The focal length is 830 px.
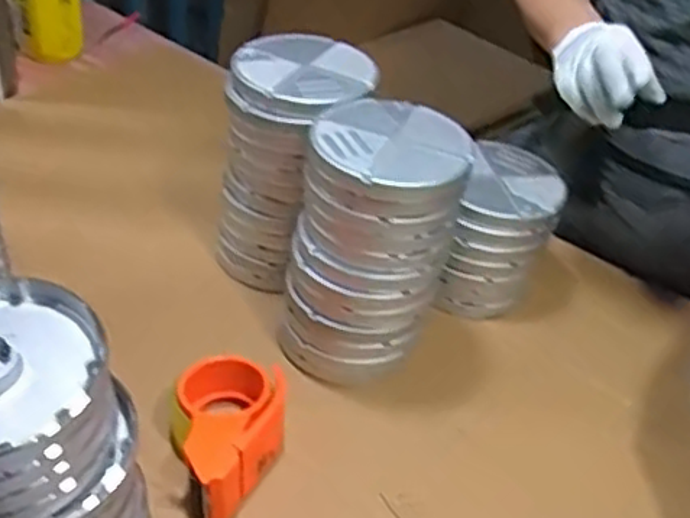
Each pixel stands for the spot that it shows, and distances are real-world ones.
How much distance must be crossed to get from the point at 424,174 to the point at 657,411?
0.33 metres

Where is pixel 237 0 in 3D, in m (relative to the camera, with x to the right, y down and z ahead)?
(-0.218, -0.525, 1.674)

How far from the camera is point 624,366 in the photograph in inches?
32.64

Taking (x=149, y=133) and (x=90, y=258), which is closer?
(x=90, y=258)

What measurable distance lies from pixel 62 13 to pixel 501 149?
0.66m

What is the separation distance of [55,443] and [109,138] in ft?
2.21

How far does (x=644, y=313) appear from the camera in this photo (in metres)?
0.91

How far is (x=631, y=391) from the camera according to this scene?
807mm

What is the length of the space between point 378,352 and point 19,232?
0.38 meters

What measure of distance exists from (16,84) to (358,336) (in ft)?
2.22

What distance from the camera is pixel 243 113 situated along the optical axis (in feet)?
2.48

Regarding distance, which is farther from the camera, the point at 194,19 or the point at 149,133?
the point at 194,19

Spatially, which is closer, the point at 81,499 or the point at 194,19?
the point at 81,499

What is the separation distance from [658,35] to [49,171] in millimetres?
676

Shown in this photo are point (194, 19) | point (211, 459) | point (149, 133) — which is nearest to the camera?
point (211, 459)

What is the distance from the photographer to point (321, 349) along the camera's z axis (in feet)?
2.47

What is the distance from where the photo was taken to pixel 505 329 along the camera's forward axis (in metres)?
0.85

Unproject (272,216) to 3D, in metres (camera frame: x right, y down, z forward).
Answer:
(-0.071, -0.042, 0.815)

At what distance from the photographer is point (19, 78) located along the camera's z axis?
3.708 feet

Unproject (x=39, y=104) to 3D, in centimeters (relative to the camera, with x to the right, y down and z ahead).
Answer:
(-41.2, -20.8, 109.9)

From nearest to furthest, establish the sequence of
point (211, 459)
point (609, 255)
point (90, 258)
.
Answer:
point (211, 459) < point (90, 258) < point (609, 255)

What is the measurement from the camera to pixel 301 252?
0.74 metres

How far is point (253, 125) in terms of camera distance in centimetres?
76.4
